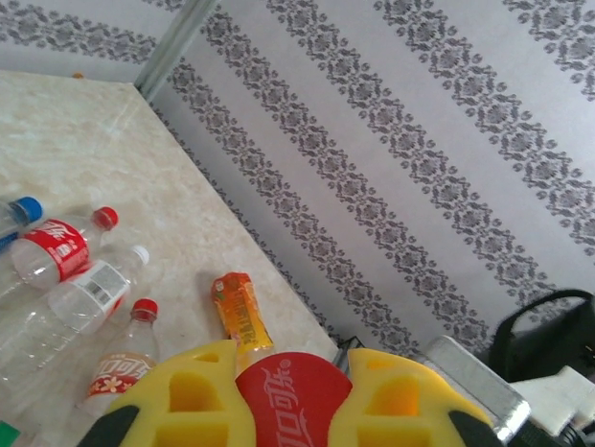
* **estimated depth of point x=187, y=311 (centimetres):** 54
* **depth of point x=187, y=252 (centimetres):** 61
* **point x=296, y=286 distance from point x=44, y=264 (centimetres):** 54
* **point x=187, y=252 to point x=187, y=311 dist (centimetres):** 11
* **point x=281, y=336 range from camera (centimetres):** 65
